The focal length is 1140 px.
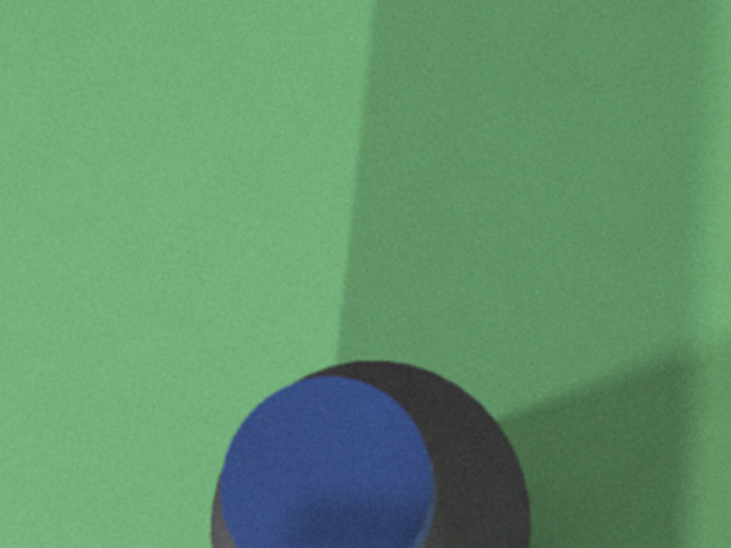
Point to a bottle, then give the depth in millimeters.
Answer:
(365, 515), 162 millimeters

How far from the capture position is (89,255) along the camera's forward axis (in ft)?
1.246

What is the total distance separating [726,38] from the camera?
37.7 cm

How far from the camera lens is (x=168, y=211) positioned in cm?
38.1

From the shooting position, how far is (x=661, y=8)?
383 mm

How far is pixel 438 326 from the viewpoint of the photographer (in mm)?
359

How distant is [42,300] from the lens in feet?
1.237

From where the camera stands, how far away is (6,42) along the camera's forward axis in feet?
1.337
